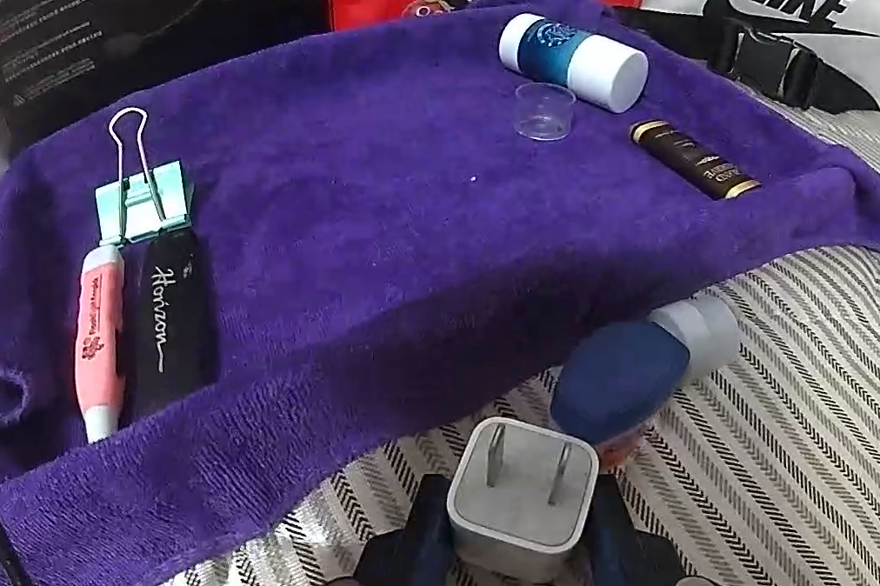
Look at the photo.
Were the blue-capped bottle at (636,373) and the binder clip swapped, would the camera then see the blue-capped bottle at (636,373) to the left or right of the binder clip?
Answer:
left
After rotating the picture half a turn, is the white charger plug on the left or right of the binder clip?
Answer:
left
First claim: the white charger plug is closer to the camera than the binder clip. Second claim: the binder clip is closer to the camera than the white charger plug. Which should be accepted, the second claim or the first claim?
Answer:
the first claim
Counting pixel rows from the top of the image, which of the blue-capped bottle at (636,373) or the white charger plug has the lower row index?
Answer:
the blue-capped bottle
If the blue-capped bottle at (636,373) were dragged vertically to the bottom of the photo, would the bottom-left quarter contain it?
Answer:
no
